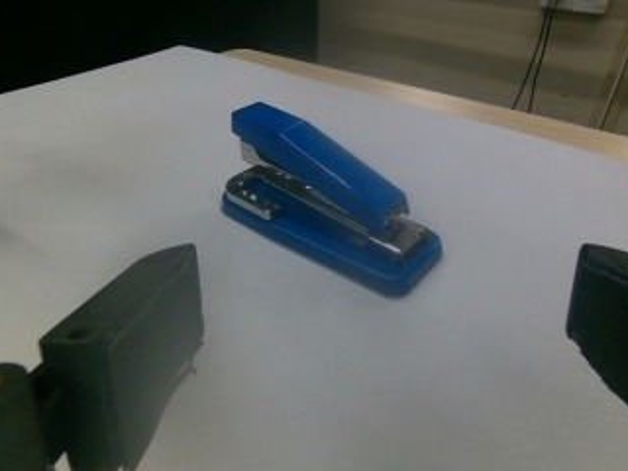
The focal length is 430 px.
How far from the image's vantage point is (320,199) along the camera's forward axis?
233 mm

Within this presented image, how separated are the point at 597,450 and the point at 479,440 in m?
0.041

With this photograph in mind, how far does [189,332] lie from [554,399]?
14.5 centimetres

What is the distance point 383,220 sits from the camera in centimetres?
20.4

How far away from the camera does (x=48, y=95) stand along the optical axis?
448 mm

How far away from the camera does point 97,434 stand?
0.063m

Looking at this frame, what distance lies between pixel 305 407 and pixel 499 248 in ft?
0.453

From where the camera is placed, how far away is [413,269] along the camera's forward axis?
0.206 metres

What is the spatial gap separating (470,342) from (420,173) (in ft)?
0.477

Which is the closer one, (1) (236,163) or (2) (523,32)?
(1) (236,163)

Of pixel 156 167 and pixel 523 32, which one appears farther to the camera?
pixel 523 32

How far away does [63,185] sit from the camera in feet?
1.001

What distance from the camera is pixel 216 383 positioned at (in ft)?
0.573

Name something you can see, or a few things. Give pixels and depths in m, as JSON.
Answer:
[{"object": "stapler", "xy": [326, 201], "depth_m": 0.230}]

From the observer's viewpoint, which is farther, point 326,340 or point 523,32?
point 523,32

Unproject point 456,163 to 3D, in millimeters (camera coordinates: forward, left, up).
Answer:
(305, -104, 52)

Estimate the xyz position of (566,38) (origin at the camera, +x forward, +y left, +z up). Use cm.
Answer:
(116.8, -72.5, 56.8)

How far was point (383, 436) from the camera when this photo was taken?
0.153 m
